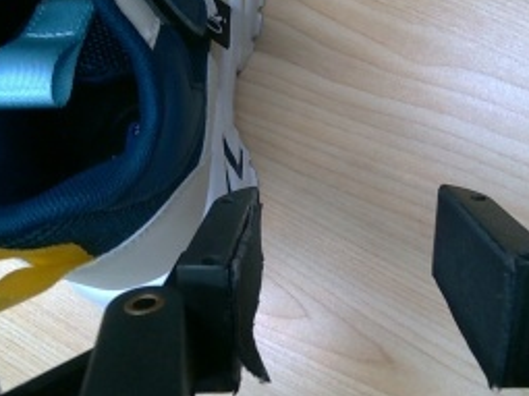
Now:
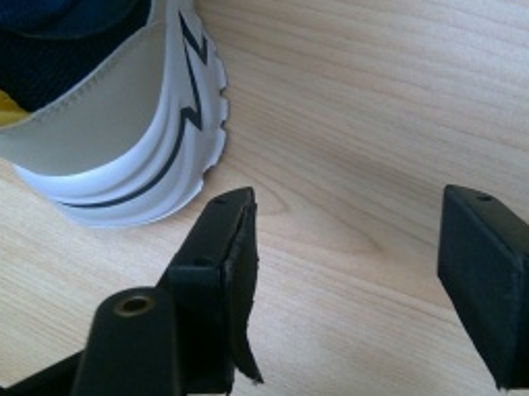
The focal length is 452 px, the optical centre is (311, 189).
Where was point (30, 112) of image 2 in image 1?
[95, 257]
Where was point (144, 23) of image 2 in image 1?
[195, 166]
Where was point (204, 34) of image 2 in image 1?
[241, 146]
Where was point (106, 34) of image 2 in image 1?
[167, 187]
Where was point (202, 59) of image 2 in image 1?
[238, 172]
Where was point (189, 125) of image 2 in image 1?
hidden
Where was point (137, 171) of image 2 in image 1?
hidden
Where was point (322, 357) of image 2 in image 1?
out of view
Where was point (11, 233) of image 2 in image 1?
[45, 311]
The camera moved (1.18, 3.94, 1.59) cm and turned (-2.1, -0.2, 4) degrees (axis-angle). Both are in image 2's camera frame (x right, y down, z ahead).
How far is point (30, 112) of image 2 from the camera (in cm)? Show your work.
Same point in image 1: (95, 257)
Lens distortion: small
With the camera's turn undone = (95, 257) rotated by (2.1, 0.2, -4) degrees = (103, 255)
Parallax in y = 255 - 112 = 143 px
Pixels from centre = 255 - 189 = 66 px
Depth = (focal length · move down - pixels from centre · move ahead) / parallax = (452 · 3.94 - 66 · 1.59) / 143 = (1780.88 - 104.94) / 143 = 1675.94 / 143 = 11.7 cm
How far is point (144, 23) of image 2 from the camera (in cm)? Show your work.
Same point in image 1: (195, 166)
Lens distortion: small
With the camera's turn undone = (195, 166) rotated by (2.1, 0.2, -4) degrees = (195, 158)
Parallax in y = 158 - 23 = 135 px
Pixels from centre = 158 - 189 = -31 px
Depth = (focal length · move down - pixels from centre · move ahead) / parallax = (452 · 3.94 - (-31) · 1.59) / 135 = (1780.88 - (-49.29)) / 135 = 1830.17 / 135 = 13.6 cm
